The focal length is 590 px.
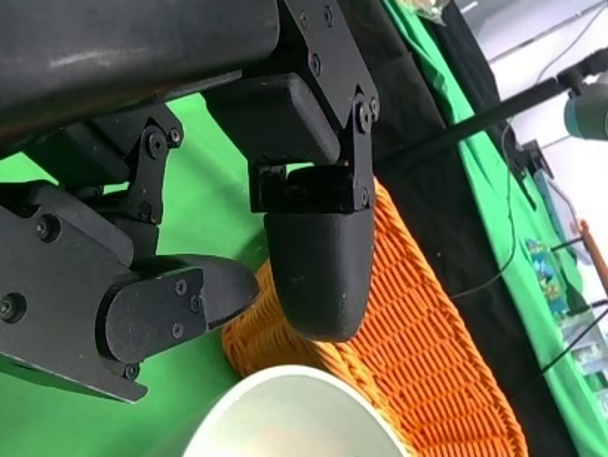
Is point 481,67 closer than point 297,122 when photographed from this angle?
No

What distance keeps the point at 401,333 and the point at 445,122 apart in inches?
18.15

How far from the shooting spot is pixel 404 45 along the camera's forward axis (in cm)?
78.3

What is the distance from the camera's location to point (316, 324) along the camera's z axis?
0.523 feet

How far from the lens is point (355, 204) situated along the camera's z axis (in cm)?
14.6

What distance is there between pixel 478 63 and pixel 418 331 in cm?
86.2

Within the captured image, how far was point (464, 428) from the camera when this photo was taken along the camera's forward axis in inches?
18.70

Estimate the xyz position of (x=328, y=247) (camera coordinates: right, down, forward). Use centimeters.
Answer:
(0.6, 0.5, 15.0)

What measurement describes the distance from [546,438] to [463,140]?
20.89 inches

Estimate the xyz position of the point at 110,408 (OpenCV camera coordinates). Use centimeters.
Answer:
(-8.7, 8.1, 26.2)

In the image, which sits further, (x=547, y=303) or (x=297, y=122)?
(x=547, y=303)

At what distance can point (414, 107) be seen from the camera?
0.804m

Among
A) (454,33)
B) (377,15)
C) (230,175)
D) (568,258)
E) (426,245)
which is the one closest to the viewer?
(230,175)

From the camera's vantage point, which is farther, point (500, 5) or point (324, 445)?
point (500, 5)

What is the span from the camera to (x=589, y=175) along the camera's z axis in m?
1.806

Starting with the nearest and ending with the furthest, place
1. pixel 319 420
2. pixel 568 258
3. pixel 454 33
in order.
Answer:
pixel 319 420 → pixel 454 33 → pixel 568 258

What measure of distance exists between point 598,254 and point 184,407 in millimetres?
1147

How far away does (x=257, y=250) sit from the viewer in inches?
16.26

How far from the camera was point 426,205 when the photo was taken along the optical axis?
859mm

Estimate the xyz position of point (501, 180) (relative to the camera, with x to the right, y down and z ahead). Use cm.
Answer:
(32.3, -7.9, 95.3)

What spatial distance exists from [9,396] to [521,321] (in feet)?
2.644

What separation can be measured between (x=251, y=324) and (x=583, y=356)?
0.820m

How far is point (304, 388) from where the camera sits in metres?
0.263
